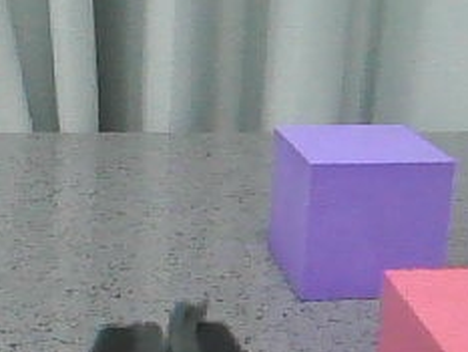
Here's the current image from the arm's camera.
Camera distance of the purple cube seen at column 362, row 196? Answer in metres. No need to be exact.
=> 0.39
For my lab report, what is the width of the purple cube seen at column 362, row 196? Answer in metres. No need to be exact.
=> 0.08
